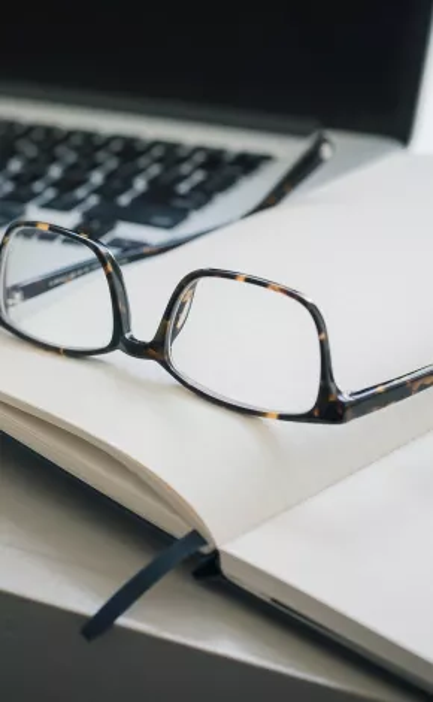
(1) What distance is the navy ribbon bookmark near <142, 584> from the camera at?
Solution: about 44.5 centimeters
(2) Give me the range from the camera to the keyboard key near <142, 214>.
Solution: about 64.2 centimeters
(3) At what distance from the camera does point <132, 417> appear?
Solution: about 46.9 centimeters
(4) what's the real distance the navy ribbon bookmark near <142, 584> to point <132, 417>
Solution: about 5.3 centimeters
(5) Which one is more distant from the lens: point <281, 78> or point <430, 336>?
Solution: point <281, 78>
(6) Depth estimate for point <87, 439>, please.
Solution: about 46.2 centimeters
